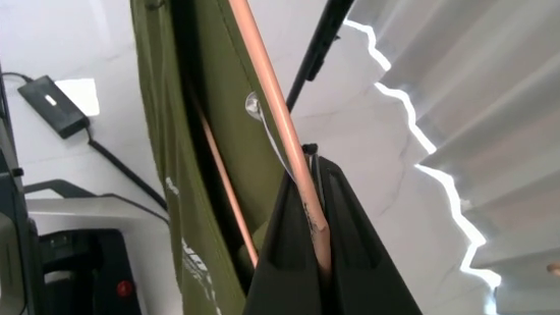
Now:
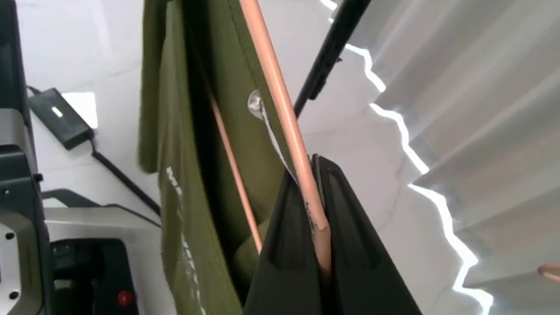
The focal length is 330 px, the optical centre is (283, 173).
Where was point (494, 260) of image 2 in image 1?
[503, 240]
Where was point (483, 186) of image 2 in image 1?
[491, 165]
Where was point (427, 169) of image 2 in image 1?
[434, 149]
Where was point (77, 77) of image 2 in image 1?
[69, 64]
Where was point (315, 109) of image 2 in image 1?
[313, 91]
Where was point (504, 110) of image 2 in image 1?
[514, 85]
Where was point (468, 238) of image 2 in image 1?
[476, 218]
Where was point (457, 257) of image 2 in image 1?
[465, 237]
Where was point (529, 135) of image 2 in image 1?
[541, 110]
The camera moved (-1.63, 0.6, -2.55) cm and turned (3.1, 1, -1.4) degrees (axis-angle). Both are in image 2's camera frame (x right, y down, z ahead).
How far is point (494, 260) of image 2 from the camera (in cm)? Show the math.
Match in image 1: (503, 240)
Lens distortion: small
With the camera's turn undone = (503, 240) rotated by (-3.1, -1, 1.4) degrees = (496, 263)
Disparity in y = 263 - 260 = 3 px, too small to triangulate
Depth ≈ 112.2 cm
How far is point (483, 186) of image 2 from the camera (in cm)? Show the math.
Match in image 1: (491, 165)
Lens distortion: small
With the camera's turn undone = (491, 165) rotated by (-3.1, -1, 1.4) degrees = (483, 188)
Disparity in y = 188 - 186 = 2 px, too small to triangulate
Depth ≈ 114.6 cm
